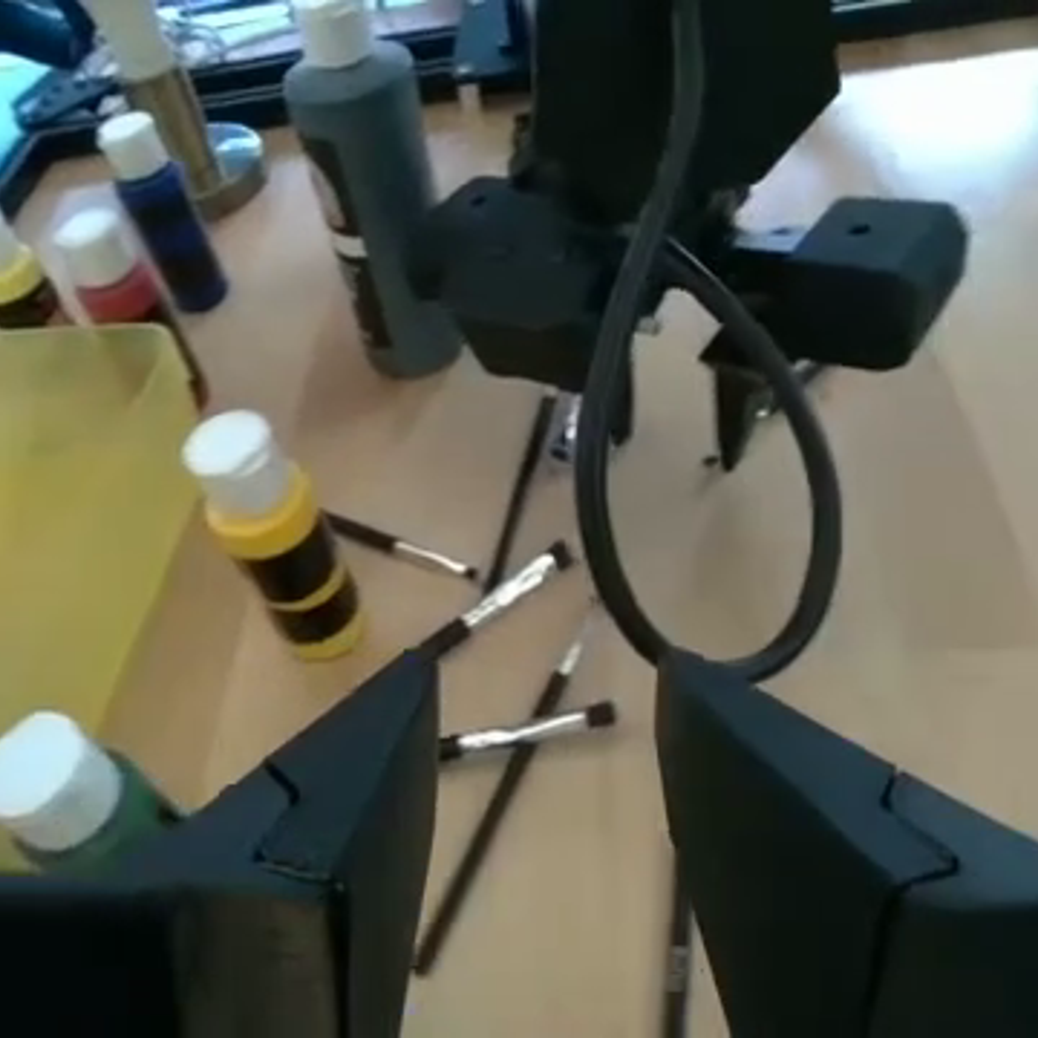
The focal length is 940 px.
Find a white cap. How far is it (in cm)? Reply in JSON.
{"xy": [41, 779], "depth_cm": 21.5}
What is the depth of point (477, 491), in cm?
38.4
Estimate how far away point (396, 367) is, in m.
0.43
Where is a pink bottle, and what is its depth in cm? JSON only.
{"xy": [119, 292], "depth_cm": 39.7}
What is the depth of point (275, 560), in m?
0.30
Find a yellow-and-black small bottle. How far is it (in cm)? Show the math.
Location: (266, 523)
Edge pixels: (234, 557), (322, 513)
Size in pixels = √((322 - 234)² + (557 - 513)²) = 98 px
Physical size ≈ 3.1 cm
Distance from the camera = focal length · physical size / size in pixels = 940 · 3.1 / 98 = 29.7 cm
